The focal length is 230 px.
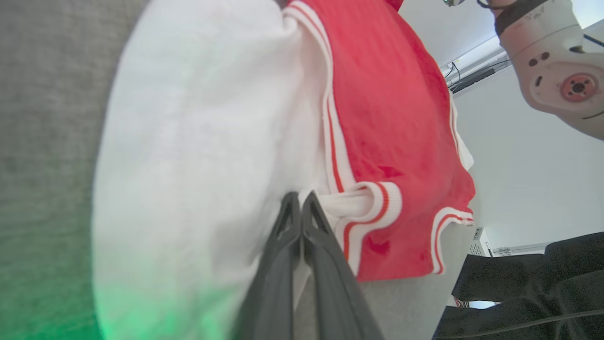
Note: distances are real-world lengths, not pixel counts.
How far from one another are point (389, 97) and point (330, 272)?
0.15m

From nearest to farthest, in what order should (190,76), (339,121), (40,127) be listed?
(40,127), (190,76), (339,121)

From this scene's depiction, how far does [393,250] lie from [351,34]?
15.1 centimetres

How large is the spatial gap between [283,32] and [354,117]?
0.205 ft

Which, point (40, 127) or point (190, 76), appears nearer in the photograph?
point (40, 127)

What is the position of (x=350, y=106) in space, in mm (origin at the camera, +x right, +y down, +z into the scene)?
(31, -35, 144)

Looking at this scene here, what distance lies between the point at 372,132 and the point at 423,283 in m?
0.13

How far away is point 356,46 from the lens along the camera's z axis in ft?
0.54

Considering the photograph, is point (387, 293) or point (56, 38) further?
point (387, 293)

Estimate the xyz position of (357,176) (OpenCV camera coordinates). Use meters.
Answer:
(0.033, 0.007, 0.132)

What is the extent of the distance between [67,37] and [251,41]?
0.06 meters

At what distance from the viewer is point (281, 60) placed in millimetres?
113

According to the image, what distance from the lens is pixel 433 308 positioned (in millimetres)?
180

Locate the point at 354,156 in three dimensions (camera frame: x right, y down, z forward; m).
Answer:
(0.031, -0.004, 0.136)

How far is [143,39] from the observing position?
73 mm

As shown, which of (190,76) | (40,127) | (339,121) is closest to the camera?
(40,127)

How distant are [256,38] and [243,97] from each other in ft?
0.10

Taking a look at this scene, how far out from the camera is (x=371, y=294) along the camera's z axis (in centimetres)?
13.6

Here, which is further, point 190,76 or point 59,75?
point 190,76

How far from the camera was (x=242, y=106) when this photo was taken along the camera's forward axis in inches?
3.71

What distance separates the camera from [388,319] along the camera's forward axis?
0.459ft

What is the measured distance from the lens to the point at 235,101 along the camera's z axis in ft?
0.31

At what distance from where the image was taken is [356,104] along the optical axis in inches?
5.81
